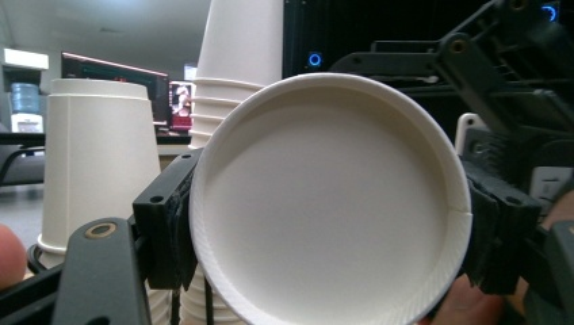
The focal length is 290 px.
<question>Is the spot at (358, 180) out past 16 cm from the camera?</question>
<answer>No</answer>
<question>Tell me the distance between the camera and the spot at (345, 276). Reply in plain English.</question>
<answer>Looks like 7.8 cm.</answer>
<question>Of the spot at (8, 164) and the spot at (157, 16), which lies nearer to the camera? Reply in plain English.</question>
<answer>The spot at (8, 164), by the look of it.</answer>
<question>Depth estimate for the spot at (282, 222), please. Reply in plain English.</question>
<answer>The camera is 7.9 cm from the spot at (282, 222).</answer>
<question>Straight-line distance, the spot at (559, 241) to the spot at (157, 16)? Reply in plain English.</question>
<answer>About 396.6 cm.</answer>
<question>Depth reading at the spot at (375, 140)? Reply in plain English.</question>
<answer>Roughly 7.9 cm.</answer>
